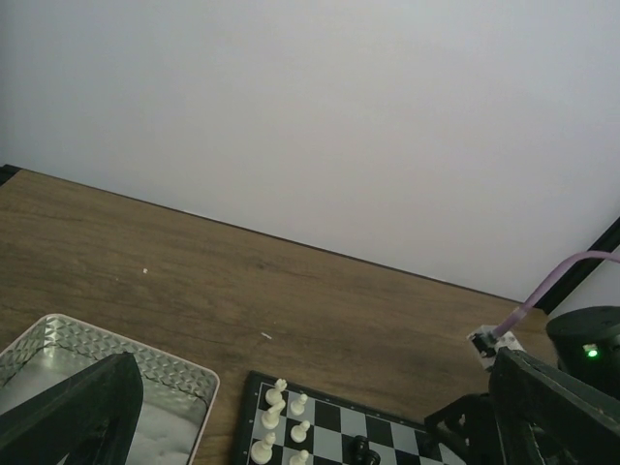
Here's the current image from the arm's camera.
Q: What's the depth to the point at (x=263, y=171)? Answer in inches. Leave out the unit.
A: 25.9
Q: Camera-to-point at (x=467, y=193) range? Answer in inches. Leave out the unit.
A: 29.4
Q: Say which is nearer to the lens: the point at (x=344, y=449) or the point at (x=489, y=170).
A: point at (x=344, y=449)
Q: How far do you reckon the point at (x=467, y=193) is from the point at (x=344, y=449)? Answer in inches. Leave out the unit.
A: 21.4
